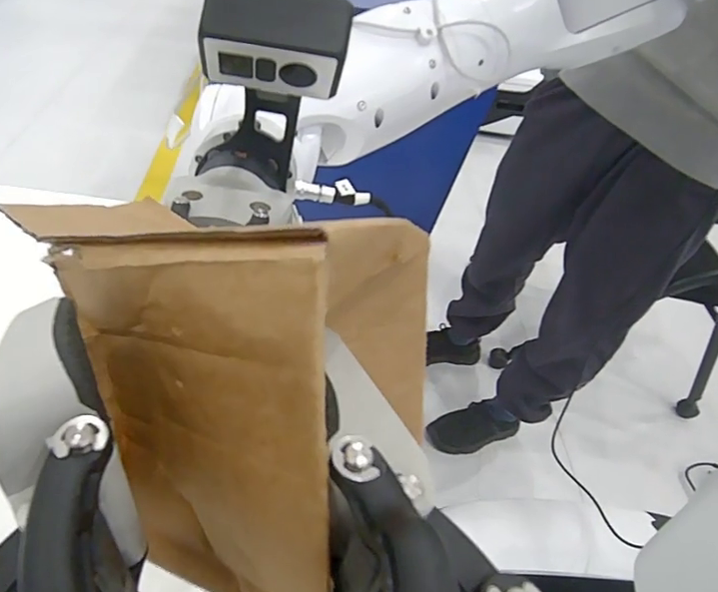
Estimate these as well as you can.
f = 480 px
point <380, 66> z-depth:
16.0 in.
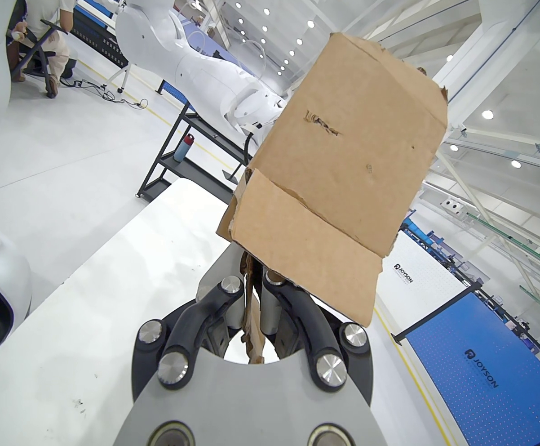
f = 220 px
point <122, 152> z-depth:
60.4 in.
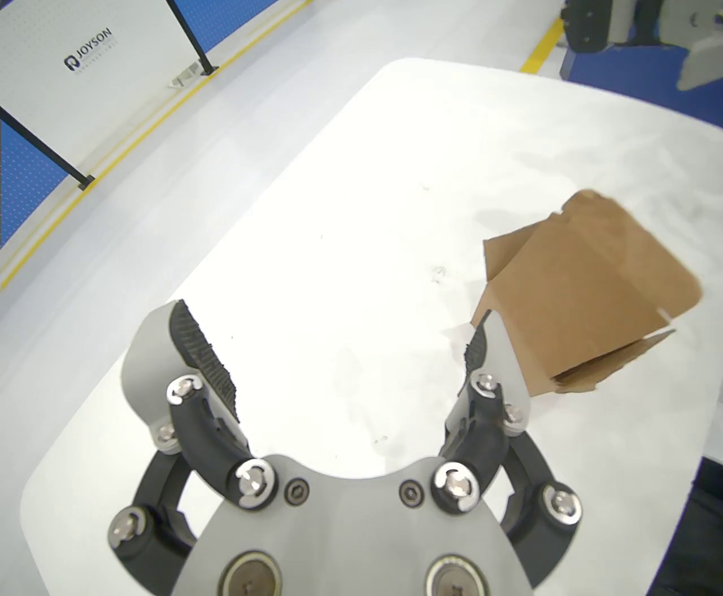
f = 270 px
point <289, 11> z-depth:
93.2 in.
